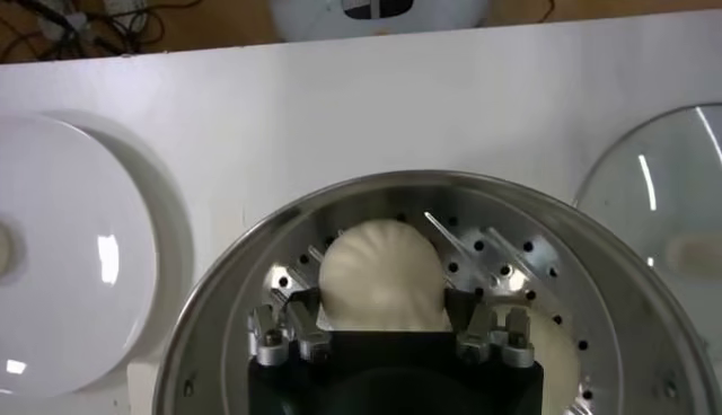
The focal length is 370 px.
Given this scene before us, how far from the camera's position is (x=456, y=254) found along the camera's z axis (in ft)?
0.83

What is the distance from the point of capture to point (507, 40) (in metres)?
0.38

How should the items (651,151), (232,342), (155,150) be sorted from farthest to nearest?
(155,150)
(651,151)
(232,342)

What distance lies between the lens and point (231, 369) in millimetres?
263

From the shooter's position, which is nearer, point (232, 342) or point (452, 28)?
point (232, 342)

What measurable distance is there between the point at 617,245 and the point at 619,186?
0.843 ft

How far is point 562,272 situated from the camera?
0.25 meters

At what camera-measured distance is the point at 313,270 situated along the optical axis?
0.26 metres

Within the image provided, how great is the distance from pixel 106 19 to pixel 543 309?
1400 mm

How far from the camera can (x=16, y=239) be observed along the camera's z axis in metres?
0.43

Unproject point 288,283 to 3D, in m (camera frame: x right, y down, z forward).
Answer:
(-0.055, 0.053, 0.265)

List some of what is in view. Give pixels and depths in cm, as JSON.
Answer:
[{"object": "cover", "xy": [666, 215], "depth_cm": 38.2}, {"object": "white plate", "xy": [68, 259], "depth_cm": 43.0}]

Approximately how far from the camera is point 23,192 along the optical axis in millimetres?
428

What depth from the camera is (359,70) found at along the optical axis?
1.301 ft

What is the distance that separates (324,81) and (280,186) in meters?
0.12

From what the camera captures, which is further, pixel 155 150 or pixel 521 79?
pixel 155 150

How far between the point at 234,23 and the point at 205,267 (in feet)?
3.12

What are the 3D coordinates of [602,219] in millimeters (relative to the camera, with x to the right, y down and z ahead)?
(251, 11, 387)
